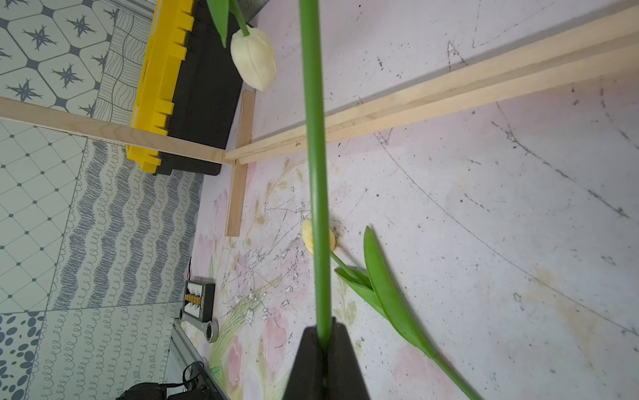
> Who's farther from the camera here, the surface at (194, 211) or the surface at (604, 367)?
The surface at (194, 211)
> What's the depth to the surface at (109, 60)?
25.4 inches
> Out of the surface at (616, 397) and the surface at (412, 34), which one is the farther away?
The surface at (412, 34)
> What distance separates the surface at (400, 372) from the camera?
9.4 inches
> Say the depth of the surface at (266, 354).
15.6 inches
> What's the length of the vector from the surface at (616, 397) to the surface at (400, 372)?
5.2 inches
